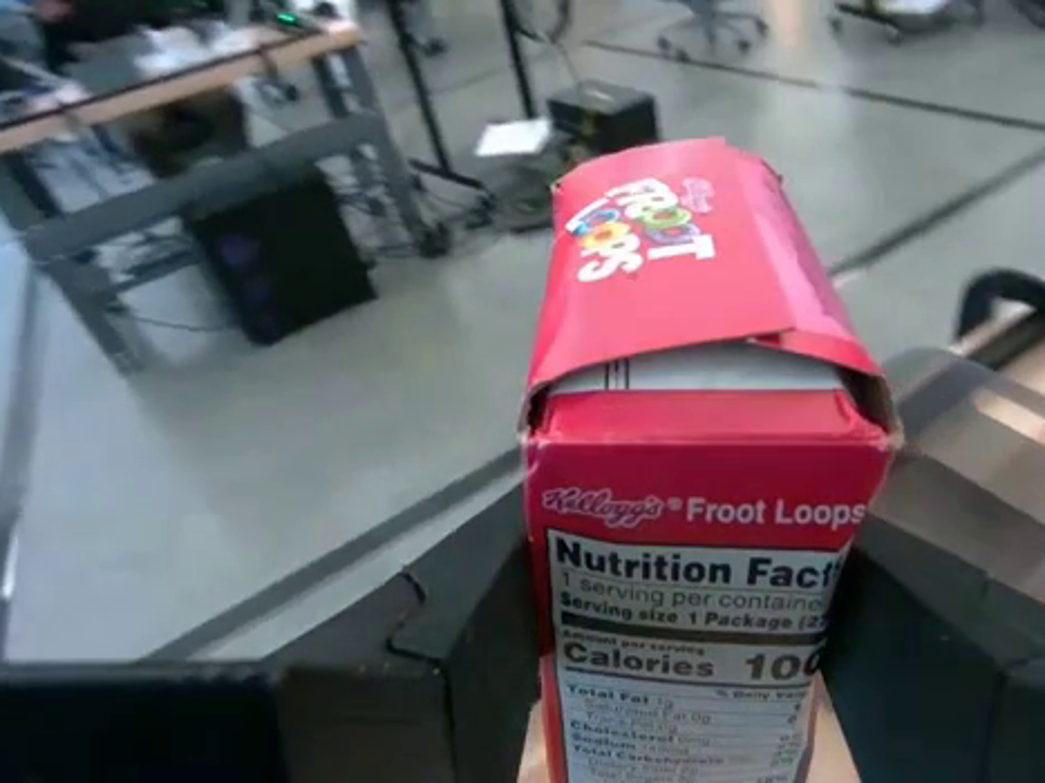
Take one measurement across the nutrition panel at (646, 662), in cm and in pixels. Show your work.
True size ≈ 3.2 cm
Endpoints: (555, 655), (809, 676)
Apparent size = √((809 − 555)² + (676 − 655)²) = 255 px
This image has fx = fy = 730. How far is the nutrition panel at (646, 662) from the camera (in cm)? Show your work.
Distance = focal length × true size ÷ apparent size = 730 × 3.2 ÷ 255 = 9.2 cm
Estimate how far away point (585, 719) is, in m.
0.096
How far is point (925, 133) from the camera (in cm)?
287.0
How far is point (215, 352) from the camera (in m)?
2.510
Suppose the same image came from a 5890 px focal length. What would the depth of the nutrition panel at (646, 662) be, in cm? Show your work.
Distance = focal length × true size ÷ apparent size = 5890 × 3.2 ÷ 255 = 73.9 cm
